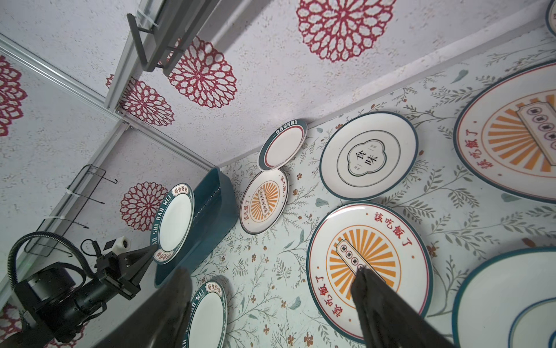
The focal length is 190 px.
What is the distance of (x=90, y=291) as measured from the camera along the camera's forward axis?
0.395m

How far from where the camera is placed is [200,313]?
500 millimetres

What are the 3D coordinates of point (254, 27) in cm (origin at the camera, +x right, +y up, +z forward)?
(-4.6, 27.8, 40.7)

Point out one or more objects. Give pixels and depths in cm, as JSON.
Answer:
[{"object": "orange sunburst plate", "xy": [382, 248], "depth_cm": 28.8}]

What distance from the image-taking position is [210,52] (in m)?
0.469

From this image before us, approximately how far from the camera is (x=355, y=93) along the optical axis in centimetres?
48.2

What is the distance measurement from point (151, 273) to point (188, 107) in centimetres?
56.0

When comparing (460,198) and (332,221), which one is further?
(332,221)

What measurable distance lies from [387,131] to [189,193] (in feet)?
1.491

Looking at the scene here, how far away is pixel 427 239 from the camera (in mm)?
261

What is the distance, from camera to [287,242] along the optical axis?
1.371 ft

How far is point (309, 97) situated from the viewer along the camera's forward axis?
0.524 meters

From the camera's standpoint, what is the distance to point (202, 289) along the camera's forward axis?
1.693ft

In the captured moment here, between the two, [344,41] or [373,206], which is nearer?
[373,206]

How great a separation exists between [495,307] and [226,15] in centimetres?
57.5

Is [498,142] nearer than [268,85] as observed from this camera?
Yes

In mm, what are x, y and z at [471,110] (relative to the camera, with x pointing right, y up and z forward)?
(283, 79, 280)

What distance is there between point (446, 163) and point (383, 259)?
16.1 centimetres
